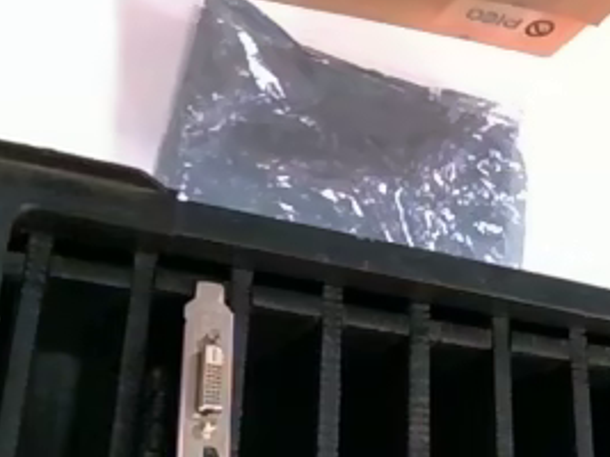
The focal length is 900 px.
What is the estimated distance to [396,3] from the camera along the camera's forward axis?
0.577 meters

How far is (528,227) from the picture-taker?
58.5cm

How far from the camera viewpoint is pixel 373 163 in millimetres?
543

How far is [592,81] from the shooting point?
0.649m

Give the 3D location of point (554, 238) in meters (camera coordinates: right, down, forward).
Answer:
(0.159, 0.006, 0.589)

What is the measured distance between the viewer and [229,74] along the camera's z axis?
0.526 m

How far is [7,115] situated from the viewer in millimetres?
477

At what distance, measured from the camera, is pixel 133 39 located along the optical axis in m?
0.524

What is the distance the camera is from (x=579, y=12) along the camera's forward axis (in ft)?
1.923

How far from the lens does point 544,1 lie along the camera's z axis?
1.888 ft

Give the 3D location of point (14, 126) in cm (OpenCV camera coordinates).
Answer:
(-15.8, -5.5, 47.6)
